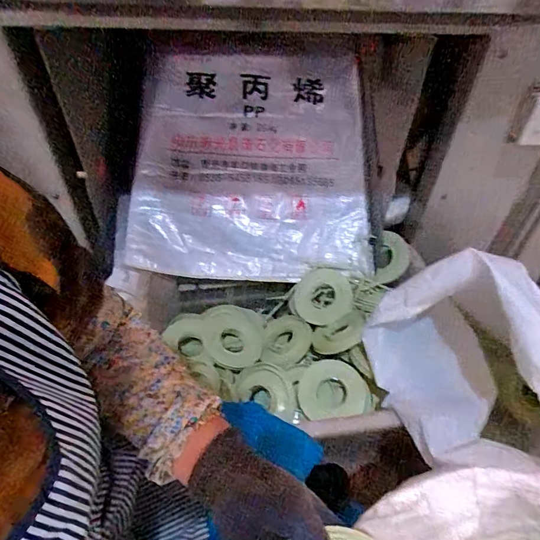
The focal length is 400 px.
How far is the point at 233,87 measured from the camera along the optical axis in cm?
101.9

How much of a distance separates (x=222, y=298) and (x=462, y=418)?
1.852 feet

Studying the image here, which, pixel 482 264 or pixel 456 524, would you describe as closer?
pixel 456 524

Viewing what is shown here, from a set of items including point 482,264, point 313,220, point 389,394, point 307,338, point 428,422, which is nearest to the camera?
point 482,264

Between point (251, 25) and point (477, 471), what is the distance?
625 millimetres

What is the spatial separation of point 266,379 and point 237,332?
16.8 cm

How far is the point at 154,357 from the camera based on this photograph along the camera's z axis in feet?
1.294

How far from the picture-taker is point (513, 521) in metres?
0.424

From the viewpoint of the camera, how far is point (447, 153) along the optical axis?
2.892 feet

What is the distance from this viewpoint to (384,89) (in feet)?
3.019

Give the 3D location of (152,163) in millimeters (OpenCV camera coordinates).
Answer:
(-288, -260, 973)

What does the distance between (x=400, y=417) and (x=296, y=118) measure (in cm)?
73.6

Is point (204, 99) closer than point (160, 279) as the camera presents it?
No

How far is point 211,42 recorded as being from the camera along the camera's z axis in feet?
3.268

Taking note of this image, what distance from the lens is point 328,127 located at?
1010 mm

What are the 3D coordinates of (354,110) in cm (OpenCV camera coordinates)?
(20.9, -39.6, 98.3)

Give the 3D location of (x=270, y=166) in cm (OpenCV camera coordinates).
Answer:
(0.1, -25.9, 98.9)

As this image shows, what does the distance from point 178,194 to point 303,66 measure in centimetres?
45.2

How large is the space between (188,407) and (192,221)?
2.122 feet

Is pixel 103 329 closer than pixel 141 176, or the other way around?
pixel 103 329

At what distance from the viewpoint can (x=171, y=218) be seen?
3.070 feet

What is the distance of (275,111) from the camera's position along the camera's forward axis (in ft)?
3.294

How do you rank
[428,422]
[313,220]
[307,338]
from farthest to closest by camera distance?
[313,220], [307,338], [428,422]
